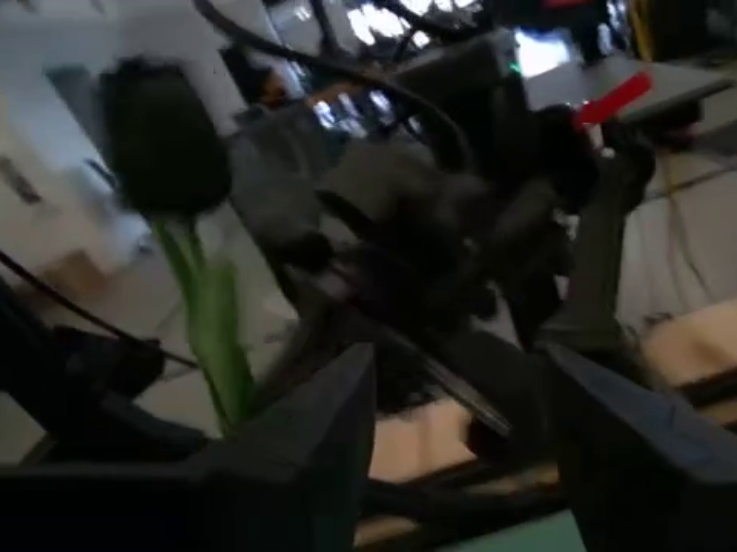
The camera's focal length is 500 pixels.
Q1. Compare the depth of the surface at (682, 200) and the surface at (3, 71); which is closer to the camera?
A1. surface at (682, 200)

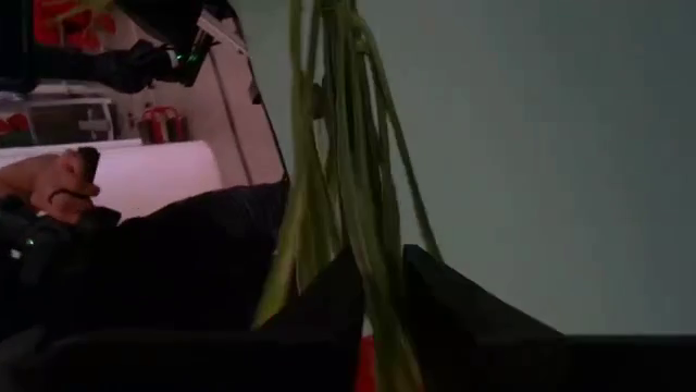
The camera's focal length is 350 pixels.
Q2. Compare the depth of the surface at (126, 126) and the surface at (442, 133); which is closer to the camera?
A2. surface at (442, 133)

